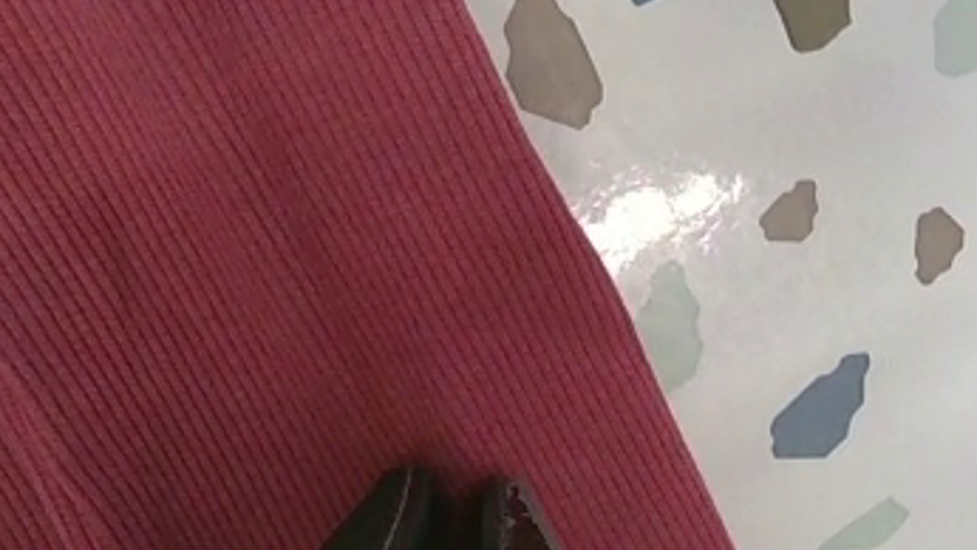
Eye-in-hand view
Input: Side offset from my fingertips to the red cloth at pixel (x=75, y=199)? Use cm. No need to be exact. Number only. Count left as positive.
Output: +4
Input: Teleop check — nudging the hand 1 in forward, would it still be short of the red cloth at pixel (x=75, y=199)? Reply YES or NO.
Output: NO.
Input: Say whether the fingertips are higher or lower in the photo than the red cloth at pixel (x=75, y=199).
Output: Lower.
